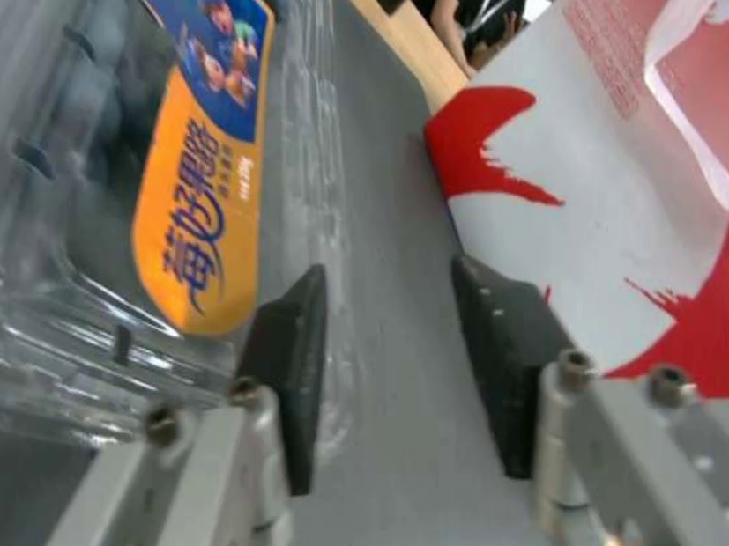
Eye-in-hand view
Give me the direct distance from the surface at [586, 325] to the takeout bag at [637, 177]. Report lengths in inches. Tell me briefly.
About 3.1 inches.
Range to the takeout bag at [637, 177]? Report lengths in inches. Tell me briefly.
It's 10.8 inches away.
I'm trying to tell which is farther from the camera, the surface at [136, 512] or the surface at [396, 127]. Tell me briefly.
Looks like the surface at [396, 127].
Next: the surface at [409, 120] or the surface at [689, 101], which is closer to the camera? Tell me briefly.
The surface at [689, 101] sits closer.
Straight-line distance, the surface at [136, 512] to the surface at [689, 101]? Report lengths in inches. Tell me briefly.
approx 12.5 inches
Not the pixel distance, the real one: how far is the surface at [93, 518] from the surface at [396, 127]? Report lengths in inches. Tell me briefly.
Close to 13.3 inches.
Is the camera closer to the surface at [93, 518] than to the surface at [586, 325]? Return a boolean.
True
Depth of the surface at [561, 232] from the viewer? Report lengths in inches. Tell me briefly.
The surface at [561, 232] sits about 11.9 inches away.
